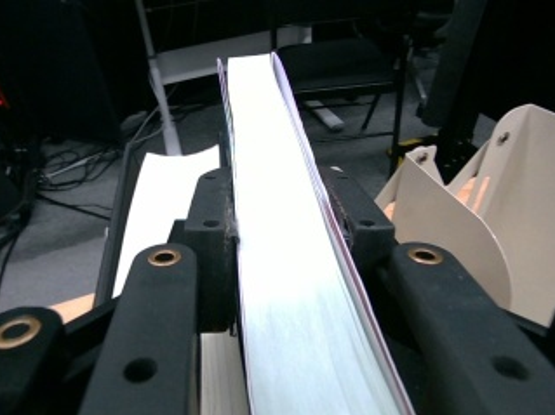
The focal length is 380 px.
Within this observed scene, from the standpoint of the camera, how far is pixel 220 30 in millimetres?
1779

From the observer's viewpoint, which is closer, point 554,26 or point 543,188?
point 543,188

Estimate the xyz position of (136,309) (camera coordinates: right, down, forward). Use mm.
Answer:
(-23, 16, 59)

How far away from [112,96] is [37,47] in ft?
1.054

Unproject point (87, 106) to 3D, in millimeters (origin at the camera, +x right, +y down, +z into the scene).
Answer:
(-759, -404, 1453)

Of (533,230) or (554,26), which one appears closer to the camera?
(533,230)

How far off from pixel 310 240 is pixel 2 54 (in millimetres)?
1878

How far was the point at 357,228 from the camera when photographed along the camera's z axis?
0.264ft

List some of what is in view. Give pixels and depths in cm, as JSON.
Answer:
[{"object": "upright book", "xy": [289, 261], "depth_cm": 7.9}]

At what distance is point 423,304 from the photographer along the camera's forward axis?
0.063m

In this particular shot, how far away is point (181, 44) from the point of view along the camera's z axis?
1765 millimetres

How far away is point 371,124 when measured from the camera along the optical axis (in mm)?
1796

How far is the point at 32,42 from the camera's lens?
1.347 meters

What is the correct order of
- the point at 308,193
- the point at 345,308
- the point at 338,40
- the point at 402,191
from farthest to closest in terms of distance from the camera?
the point at 338,40 → the point at 402,191 → the point at 308,193 → the point at 345,308

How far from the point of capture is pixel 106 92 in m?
1.378

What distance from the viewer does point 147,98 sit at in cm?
183.2

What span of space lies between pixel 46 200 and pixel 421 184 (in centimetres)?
162.8

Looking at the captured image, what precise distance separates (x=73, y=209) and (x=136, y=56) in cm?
74.5
